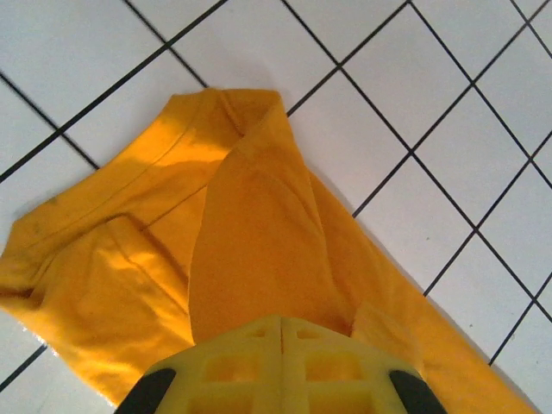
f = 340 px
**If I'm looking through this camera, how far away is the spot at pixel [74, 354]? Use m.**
0.214

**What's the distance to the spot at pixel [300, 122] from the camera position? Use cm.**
28.1

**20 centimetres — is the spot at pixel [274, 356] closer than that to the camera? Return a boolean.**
true

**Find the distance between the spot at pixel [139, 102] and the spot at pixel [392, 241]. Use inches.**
9.3

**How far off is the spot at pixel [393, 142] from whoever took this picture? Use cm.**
30.3

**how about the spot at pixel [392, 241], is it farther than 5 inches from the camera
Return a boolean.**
true

